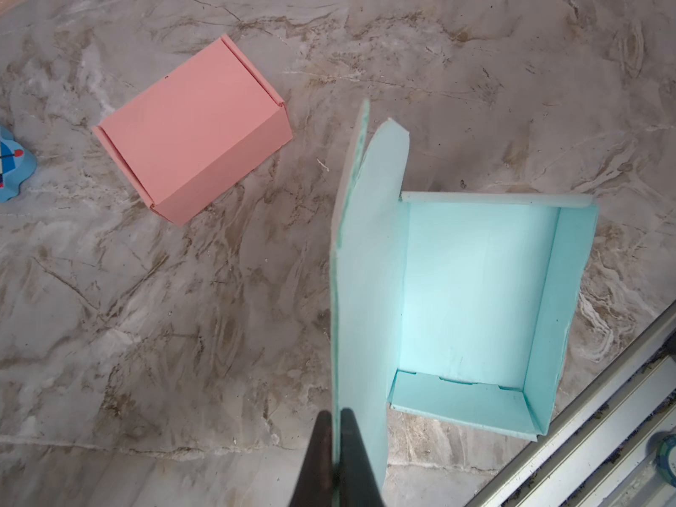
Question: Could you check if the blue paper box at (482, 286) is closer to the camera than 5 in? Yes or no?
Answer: No.

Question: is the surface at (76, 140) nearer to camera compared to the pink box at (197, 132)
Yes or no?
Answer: No.

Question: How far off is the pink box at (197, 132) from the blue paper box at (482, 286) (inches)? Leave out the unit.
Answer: 10.7

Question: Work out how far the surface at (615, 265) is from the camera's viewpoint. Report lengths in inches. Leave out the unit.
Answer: 10.9

